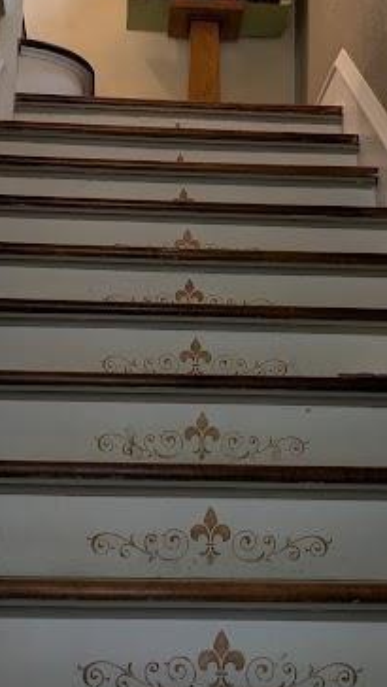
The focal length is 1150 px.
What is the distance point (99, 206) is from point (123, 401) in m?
0.79

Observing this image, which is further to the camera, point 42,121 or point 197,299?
point 42,121

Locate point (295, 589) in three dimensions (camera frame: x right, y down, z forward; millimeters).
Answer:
(131, 315, 1499)

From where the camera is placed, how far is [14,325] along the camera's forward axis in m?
2.21

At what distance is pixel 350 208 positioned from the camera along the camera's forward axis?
270 centimetres

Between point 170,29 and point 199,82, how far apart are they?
373 mm

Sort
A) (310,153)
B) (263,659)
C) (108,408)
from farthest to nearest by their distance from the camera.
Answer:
(310,153) > (108,408) > (263,659)

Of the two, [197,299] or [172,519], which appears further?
[197,299]

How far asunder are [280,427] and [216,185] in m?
1.04

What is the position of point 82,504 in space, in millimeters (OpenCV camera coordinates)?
(-163, 235, 1703)

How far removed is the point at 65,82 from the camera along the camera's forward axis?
13.8 ft

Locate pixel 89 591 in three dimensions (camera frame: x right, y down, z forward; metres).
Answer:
(-0.13, 0.31, 1.47)

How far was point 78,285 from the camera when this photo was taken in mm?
2421

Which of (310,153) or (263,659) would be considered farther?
(310,153)

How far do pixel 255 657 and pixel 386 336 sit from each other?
0.93m

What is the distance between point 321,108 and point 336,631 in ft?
7.47

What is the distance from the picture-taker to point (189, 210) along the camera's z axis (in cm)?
264

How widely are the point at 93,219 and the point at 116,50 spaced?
8.20 ft

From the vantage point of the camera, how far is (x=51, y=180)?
2.81m

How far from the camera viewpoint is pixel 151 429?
195 centimetres

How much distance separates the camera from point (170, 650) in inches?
58.4

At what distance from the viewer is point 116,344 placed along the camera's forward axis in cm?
219

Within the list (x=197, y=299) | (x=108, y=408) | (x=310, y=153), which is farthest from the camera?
(x=310, y=153)
